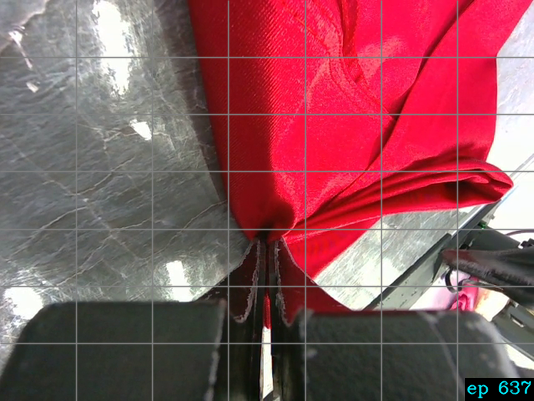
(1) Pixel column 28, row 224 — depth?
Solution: Estimated at 8.2 cm.
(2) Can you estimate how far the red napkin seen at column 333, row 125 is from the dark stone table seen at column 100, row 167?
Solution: My estimate is 9.6 cm.
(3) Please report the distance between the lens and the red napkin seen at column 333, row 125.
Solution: It's about 14.4 cm away.
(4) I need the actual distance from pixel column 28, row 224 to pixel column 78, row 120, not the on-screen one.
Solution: Approximately 3.0 cm.
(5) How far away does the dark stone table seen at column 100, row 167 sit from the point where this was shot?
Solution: The camera is 8.8 cm from the dark stone table seen at column 100, row 167.
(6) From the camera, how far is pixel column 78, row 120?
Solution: Somewhere near 7.8 cm.
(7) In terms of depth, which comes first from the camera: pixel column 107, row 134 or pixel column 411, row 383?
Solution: Pixel column 411, row 383 sits closer.
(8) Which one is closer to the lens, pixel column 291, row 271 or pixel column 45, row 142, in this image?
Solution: Pixel column 45, row 142 is nearer.
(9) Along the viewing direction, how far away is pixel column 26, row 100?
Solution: It's 7.0 cm away.
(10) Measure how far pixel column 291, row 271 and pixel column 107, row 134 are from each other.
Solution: It's about 6.4 cm.
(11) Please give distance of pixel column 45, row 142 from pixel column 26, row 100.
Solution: 1.0 cm
